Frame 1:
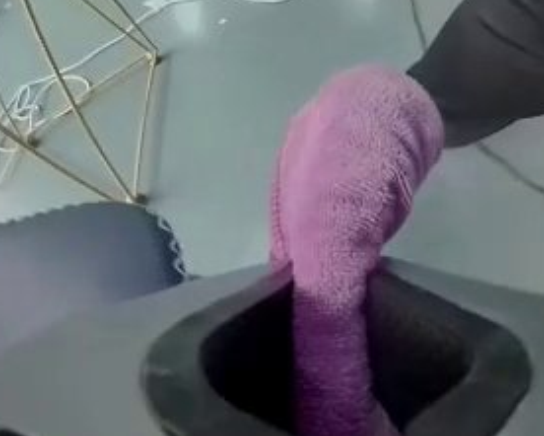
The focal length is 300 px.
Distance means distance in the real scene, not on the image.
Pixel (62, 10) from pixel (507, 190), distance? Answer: approximately 156.1 centimeters
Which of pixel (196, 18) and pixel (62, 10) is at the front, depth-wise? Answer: pixel (196, 18)
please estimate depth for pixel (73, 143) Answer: approximately 68.0 centimeters
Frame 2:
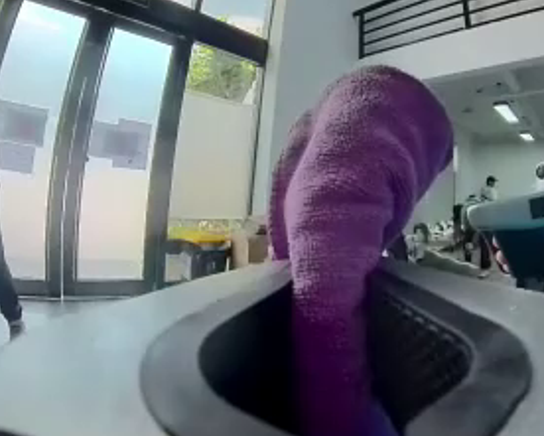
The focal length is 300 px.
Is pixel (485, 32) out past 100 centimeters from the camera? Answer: yes
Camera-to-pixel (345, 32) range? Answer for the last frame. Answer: approximately 323.4 centimeters
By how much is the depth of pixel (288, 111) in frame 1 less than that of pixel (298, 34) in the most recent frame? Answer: 221.8 centimeters
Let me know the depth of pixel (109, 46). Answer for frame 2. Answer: approximately 208.8 centimeters
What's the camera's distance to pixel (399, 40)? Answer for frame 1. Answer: approximately 62.2 centimeters
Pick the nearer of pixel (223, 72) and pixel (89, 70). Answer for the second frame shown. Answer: pixel (89, 70)
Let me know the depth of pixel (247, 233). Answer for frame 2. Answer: approximately 260.6 centimeters
